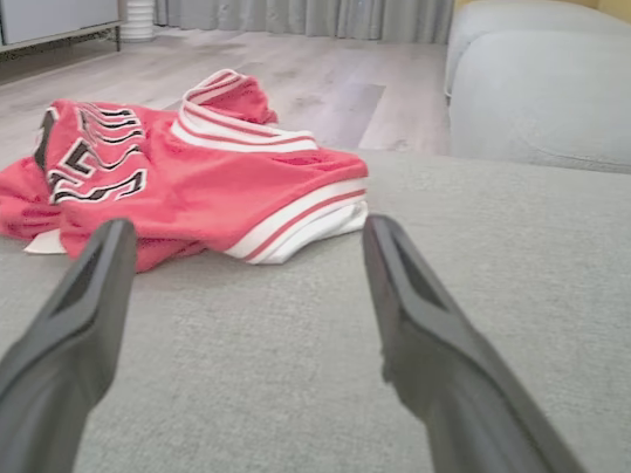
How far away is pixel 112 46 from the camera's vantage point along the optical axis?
121.64 inches

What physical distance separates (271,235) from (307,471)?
0.138 metres

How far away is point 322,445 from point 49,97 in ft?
7.169

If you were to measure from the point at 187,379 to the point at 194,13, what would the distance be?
411.0cm

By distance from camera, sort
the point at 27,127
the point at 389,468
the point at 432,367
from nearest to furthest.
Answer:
1. the point at 432,367
2. the point at 389,468
3. the point at 27,127

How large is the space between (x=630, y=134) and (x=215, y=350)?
2.108ft

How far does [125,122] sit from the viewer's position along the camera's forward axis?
0.400 metres

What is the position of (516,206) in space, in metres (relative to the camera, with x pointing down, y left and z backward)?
(-0.022, -0.139, -0.416)

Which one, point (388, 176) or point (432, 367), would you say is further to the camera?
point (388, 176)

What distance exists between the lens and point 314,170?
1.225ft

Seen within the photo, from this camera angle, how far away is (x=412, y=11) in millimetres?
3680

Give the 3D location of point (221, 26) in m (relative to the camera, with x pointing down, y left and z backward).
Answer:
(-1.506, 0.664, -3.940)

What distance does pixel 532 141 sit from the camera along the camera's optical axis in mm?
745

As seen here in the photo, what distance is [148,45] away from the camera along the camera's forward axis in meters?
3.222

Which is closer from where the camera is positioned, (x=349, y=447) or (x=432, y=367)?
(x=432, y=367)

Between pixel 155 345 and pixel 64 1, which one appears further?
pixel 64 1

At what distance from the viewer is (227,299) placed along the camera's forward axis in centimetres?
30.2

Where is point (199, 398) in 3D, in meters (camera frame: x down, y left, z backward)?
(0.069, 0.050, -0.247)

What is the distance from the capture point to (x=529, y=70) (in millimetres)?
1041

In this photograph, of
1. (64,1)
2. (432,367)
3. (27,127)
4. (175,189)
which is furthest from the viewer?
(64,1)

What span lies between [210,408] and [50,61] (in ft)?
9.447

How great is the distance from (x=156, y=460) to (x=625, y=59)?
120.3 centimetres

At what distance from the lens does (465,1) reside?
111.39 inches
